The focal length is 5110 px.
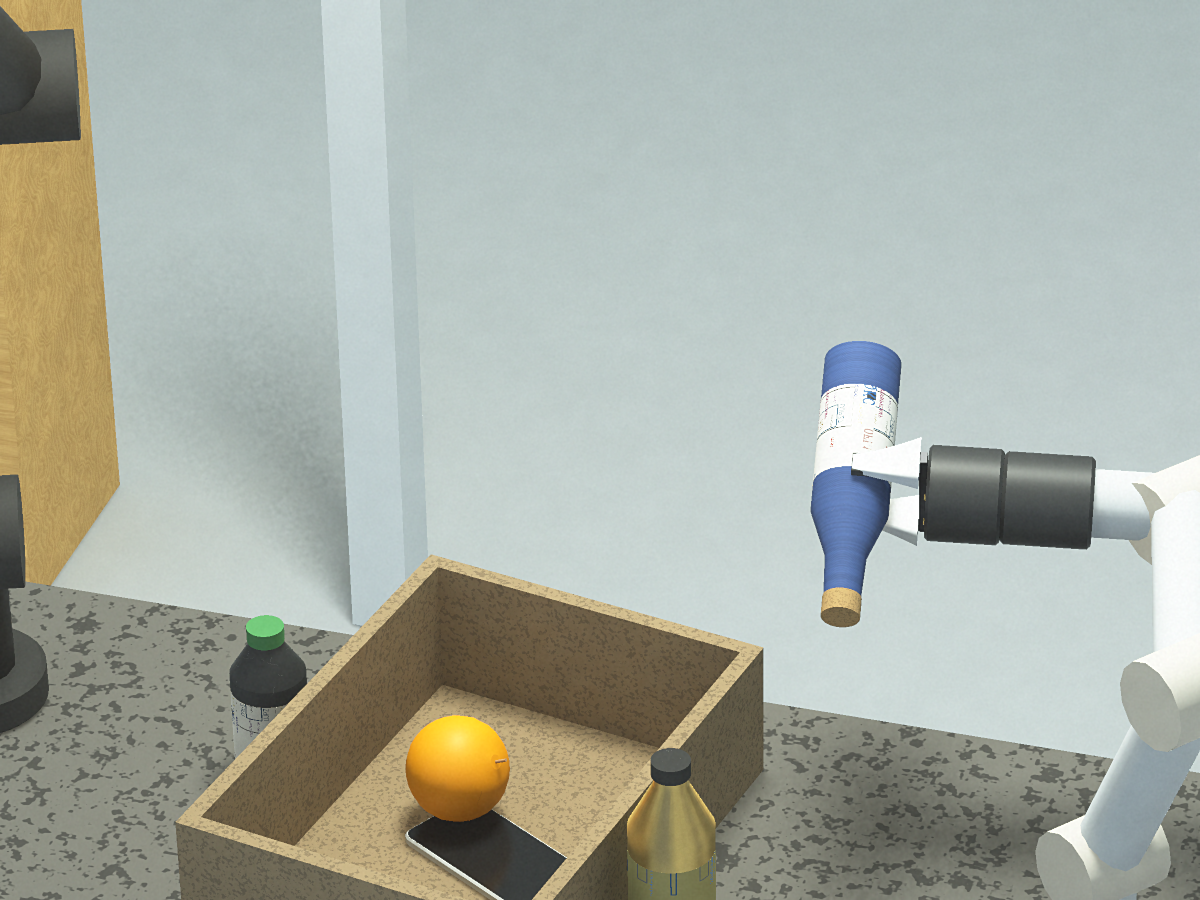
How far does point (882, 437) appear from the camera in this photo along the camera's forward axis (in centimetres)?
390.7

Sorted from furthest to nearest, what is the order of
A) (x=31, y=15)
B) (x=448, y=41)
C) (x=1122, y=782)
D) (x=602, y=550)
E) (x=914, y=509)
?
(x=448, y=41) → (x=602, y=550) → (x=31, y=15) → (x=914, y=509) → (x=1122, y=782)

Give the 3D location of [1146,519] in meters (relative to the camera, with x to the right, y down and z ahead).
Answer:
(0.413, 0.053, 3.866)

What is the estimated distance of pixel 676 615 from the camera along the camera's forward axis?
18.455 feet

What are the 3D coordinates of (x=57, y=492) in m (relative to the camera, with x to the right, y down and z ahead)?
(-0.601, 0.047, 5.663)

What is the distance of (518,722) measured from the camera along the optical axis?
415.7 centimetres

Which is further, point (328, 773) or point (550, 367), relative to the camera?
point (550, 367)

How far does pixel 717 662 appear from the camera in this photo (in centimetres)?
404.9

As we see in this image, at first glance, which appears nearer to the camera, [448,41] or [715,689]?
[715,689]

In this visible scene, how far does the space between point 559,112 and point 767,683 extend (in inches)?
50.65

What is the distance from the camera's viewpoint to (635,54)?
21.999 ft

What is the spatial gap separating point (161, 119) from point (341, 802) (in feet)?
8.632

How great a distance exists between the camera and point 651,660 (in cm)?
408.1

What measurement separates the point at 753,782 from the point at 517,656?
0.222 metres

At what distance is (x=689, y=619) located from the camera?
5.618 metres

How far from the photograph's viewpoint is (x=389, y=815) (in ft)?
13.301

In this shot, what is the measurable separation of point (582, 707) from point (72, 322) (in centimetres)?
163.1
